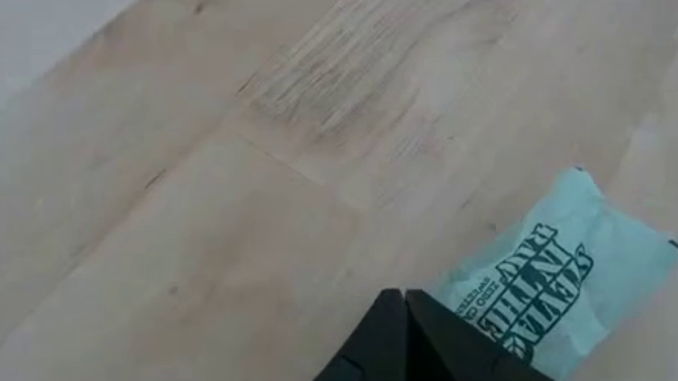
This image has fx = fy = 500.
the spot at <563, 265> depth value	4.1 inches
the spot at <167, 167> distance from viewpoint	4.6 inches
the spot at <88, 29> depth value	5.3 inches
the spot at <671, 214>–the spot at <133, 282> distance	4.9 inches
